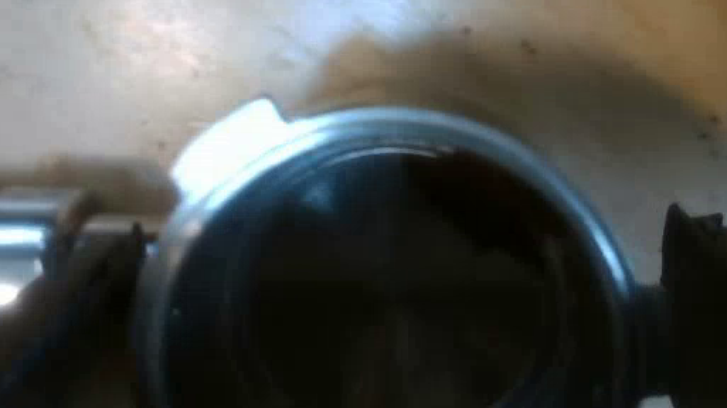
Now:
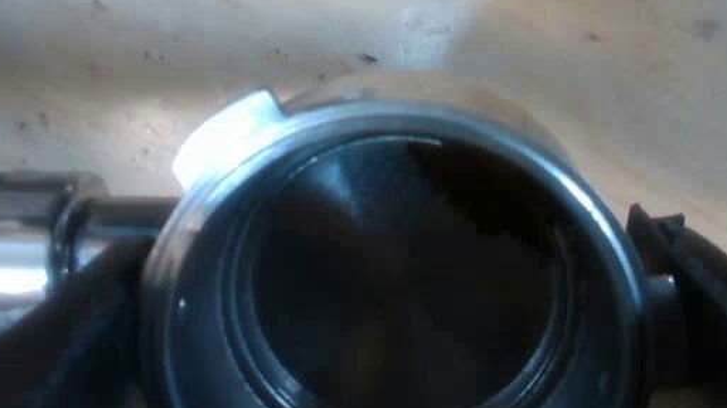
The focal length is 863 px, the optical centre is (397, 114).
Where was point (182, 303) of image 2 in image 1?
on the gripper
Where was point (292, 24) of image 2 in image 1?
[196, 114]
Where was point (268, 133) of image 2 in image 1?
moved
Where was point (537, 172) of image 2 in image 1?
on the gripper
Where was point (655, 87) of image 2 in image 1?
out of view
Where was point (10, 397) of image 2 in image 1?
on the gripper
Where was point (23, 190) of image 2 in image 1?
moved
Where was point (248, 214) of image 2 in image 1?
on the gripper
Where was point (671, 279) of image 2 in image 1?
on the gripper
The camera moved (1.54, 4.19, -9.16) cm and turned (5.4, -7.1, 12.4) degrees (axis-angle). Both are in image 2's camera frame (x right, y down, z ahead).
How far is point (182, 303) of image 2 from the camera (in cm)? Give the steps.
Match in image 1: it moves with the camera, so can't triangulate
Depth by eye ≈ 9.8 cm
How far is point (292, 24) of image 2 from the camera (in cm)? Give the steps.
Match in image 1: (196, 114)
Lens distortion: small
Without the rotation = (196, 114) rotated by (-5.4, 7.1, -12.4) degrees = (318, 225)
Shift in y = 225 − 24 = 201 px
Pixels from centre = 225 − 114 = 111 px
Depth = (focal length × move down − pixels from centre × move ahead) ÷ shift = (863 × 4.19 − 111 × (-9.16)) ÷ 201 = (3615.97 − (-1016.76)) ÷ 201 = 4632.73 ÷ 201 = 23.0 cm
